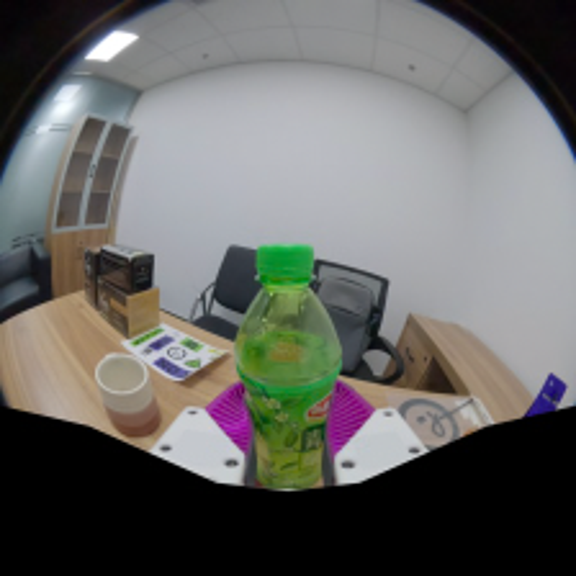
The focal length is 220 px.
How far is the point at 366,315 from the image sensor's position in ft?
3.11

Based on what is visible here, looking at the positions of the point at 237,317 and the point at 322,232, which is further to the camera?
the point at 237,317

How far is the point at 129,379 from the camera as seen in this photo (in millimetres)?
218

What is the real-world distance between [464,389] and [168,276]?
2.03 m

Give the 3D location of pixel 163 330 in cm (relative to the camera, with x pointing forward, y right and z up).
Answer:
(43.1, -27.6, -9.6)

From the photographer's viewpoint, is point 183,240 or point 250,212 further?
point 183,240

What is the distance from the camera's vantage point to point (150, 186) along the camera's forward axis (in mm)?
1618

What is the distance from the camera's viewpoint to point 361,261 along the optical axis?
136.1 centimetres

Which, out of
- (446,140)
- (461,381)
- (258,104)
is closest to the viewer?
(461,381)

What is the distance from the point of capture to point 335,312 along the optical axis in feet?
3.14

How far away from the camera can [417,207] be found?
1.21 meters

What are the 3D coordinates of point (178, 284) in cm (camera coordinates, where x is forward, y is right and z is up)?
(170.6, -91.8, 2.2)

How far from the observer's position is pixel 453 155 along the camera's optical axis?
1044 mm

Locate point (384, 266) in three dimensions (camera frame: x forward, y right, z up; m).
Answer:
(1.331, 0.601, 0.130)

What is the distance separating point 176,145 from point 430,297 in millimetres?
2356

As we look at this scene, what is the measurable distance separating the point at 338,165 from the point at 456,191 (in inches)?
33.93

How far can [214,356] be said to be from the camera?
15.57 inches

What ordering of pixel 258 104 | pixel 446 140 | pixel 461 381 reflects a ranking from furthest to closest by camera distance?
1. pixel 258 104
2. pixel 446 140
3. pixel 461 381

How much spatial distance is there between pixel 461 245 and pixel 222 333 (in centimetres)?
165.4

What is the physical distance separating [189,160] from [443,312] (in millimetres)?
2252

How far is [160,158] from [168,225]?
69.2 cm

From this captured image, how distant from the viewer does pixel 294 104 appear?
1227mm

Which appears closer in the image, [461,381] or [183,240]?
[461,381]
